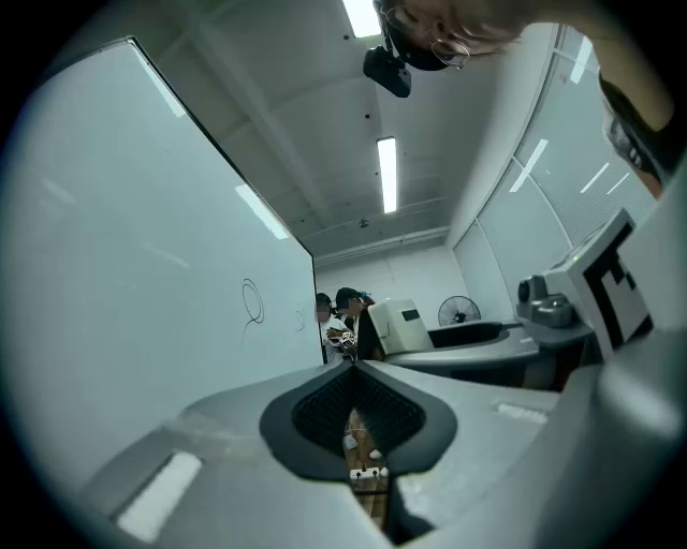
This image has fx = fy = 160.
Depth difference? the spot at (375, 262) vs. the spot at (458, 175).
1.25 m
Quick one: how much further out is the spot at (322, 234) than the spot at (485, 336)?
2.73 m
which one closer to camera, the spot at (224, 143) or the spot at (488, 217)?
The spot at (224, 143)
